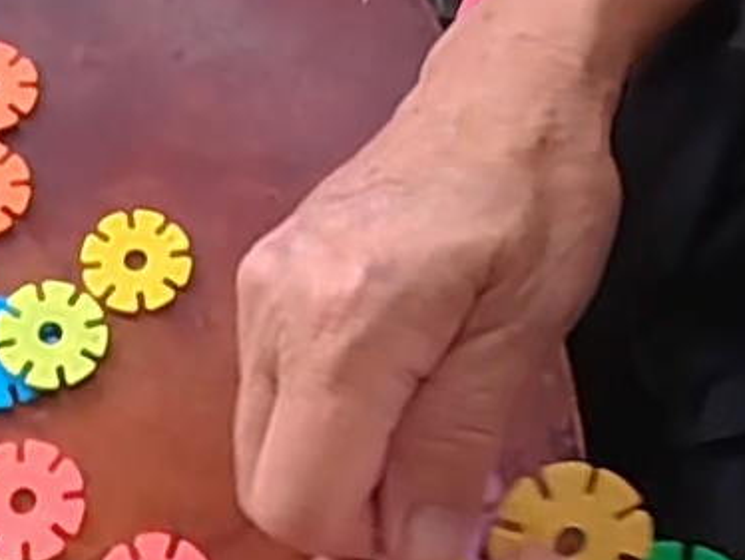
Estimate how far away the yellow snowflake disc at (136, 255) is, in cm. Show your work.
Edge pixels: (79, 262), (193, 262)
True size ≈ 3.3 cm
Size in pixels = 193 - 79 = 114 px
Focal length ≈ 1200 px
Depth = focal length × true size / size in pixels = 1200 × 3.3 / 114 = 34.7 cm
